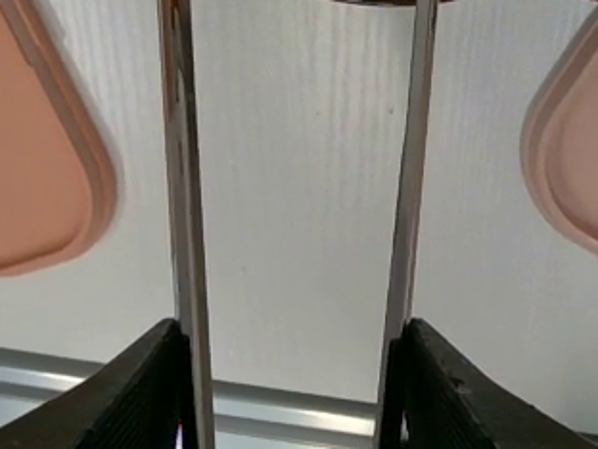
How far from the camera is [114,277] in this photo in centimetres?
32.7

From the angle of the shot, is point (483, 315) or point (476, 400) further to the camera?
point (483, 315)

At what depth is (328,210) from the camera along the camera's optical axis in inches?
11.35

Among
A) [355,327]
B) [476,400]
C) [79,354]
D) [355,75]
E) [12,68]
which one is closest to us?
[476,400]

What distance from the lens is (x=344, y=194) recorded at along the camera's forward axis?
11.19 inches

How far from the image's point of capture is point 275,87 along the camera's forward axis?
272mm

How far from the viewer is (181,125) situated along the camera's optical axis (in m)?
0.287

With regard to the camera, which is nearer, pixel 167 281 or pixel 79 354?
pixel 167 281

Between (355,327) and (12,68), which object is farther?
(355,327)

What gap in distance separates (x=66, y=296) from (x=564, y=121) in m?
0.222

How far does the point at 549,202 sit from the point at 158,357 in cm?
18.0

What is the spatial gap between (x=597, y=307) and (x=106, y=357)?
0.705 ft

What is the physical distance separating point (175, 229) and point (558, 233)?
0.150 m

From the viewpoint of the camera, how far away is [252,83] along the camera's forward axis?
0.273 metres

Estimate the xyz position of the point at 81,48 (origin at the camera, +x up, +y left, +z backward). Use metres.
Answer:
(0.066, 0.082, -0.284)

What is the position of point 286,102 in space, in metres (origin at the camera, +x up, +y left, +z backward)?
(0.044, 0.004, -0.273)

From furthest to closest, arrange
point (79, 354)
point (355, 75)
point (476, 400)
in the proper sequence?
1. point (79, 354)
2. point (355, 75)
3. point (476, 400)

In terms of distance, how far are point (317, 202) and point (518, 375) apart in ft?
0.351

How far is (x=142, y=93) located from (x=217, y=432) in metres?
0.162

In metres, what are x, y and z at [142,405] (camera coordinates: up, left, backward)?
(-0.024, 0.021, -0.102)

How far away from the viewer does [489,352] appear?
0.299 metres

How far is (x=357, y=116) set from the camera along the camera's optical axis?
269 millimetres

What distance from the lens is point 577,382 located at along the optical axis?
0.968ft
